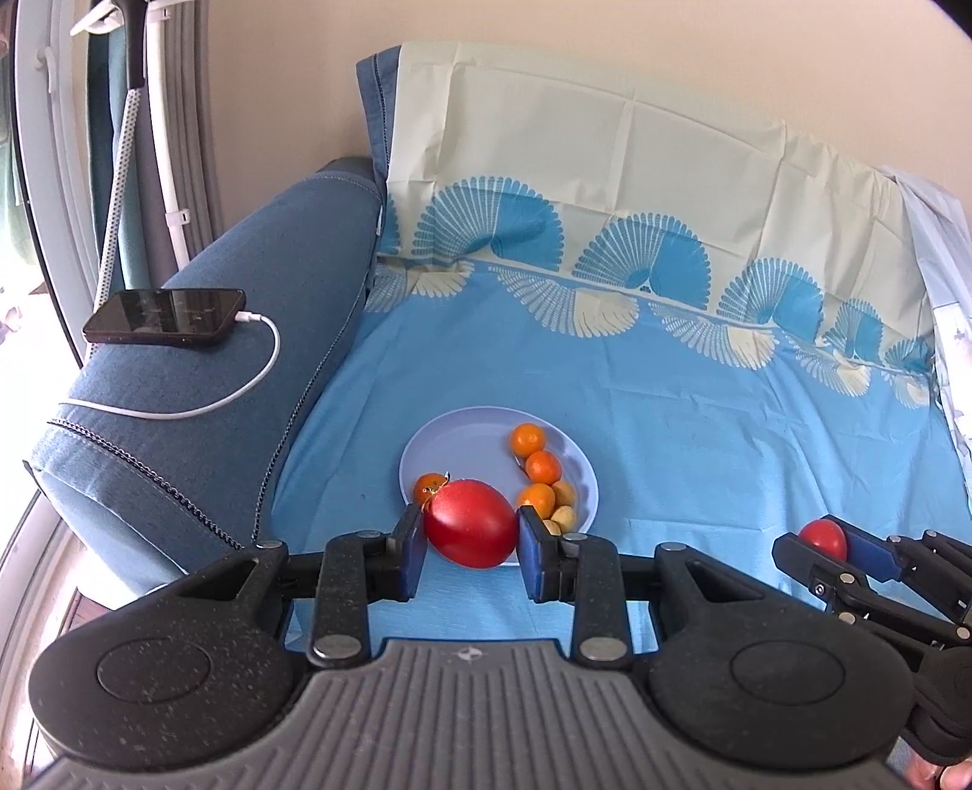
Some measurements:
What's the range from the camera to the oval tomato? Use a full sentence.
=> From the lens, the oval tomato is about 13.4 cm away.
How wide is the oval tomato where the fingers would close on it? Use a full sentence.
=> The oval tomato has a width of 3.1 cm.
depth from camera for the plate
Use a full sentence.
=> Measured from the camera, the plate is 48.0 cm away.
